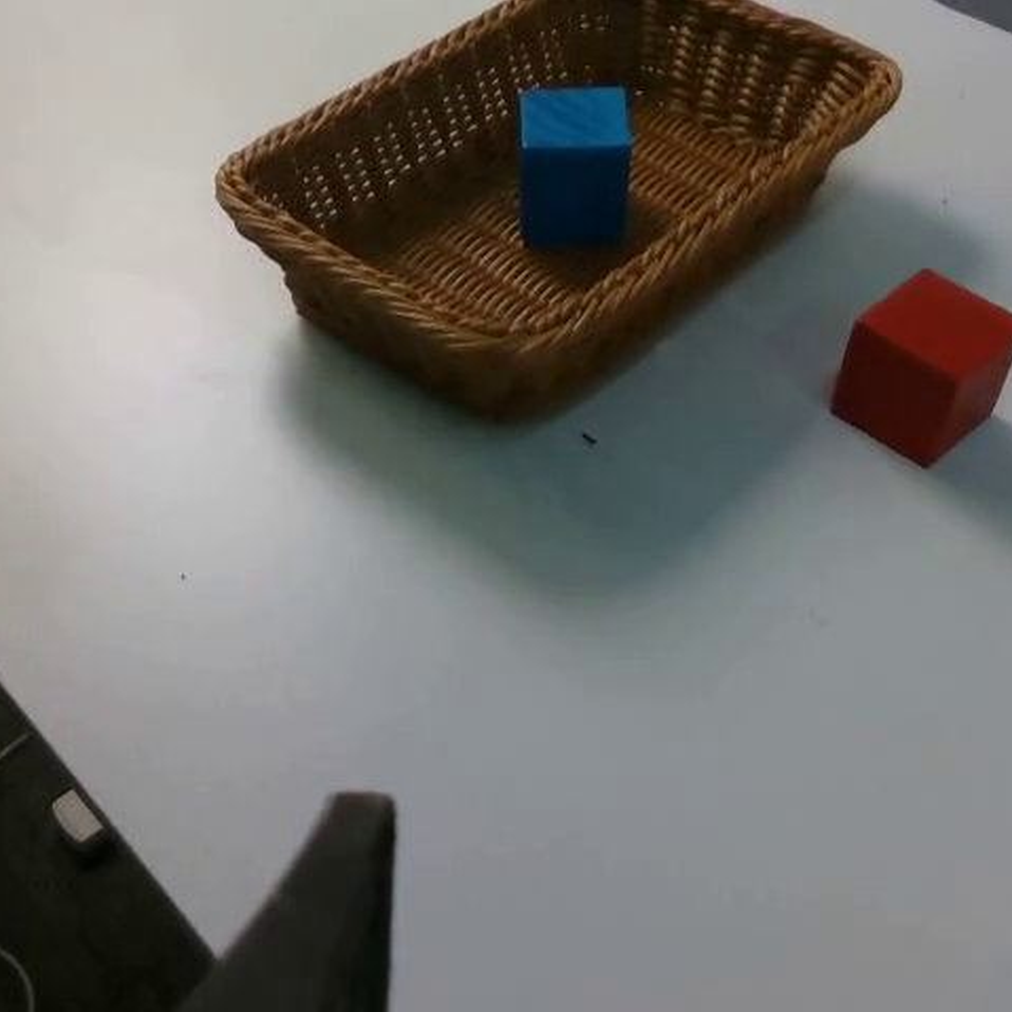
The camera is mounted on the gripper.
Q: If I want to set a napkin beside the red cube at (928, 358) on the side away from the blue cube at (571, 129), which side of the red cube at (928, 358) is that in the image, left or right?
A: right
Q: If this photo were flipped horizontally, which side of the blue cube at (571, 129) would the red cube at (928, 358) appear on, left or right?
A: left
